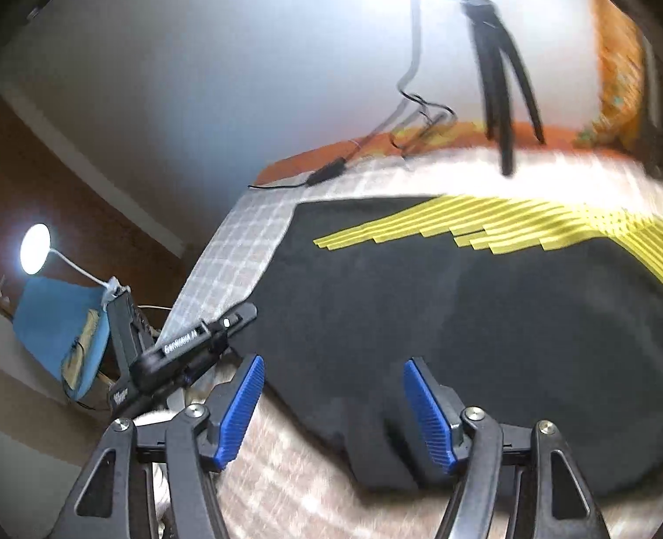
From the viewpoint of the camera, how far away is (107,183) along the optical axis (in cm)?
102.8

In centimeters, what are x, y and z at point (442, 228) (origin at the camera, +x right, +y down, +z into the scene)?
(9.8, -3.6, 22.2)

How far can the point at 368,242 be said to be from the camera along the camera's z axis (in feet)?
0.859

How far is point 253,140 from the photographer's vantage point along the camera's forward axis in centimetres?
52.7

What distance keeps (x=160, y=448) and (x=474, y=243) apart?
0.765ft

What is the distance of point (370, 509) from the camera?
0.132 metres

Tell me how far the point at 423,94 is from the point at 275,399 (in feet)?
1.351

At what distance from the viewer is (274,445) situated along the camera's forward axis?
191mm

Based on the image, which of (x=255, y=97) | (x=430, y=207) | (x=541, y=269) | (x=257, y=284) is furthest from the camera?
(x=255, y=97)

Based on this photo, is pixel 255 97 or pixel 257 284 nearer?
pixel 257 284

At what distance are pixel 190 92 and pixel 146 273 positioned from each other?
3.996 feet

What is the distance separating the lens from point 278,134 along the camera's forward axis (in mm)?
489

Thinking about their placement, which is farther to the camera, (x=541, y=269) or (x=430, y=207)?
(x=430, y=207)

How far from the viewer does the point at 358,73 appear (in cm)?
31.1

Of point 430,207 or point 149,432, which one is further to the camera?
point 430,207

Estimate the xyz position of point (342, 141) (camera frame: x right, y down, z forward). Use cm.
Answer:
(2.1, -23.2, 45.1)

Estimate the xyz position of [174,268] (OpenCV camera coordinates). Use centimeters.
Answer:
(-96.7, -1.5, 146.6)

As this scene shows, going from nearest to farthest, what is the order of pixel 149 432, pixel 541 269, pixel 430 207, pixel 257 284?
pixel 149 432 → pixel 541 269 → pixel 430 207 → pixel 257 284

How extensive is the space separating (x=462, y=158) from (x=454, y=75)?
0.117 m

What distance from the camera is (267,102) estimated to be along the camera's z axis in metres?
0.418

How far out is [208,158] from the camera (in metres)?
0.639

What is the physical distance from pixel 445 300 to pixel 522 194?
0.495 ft
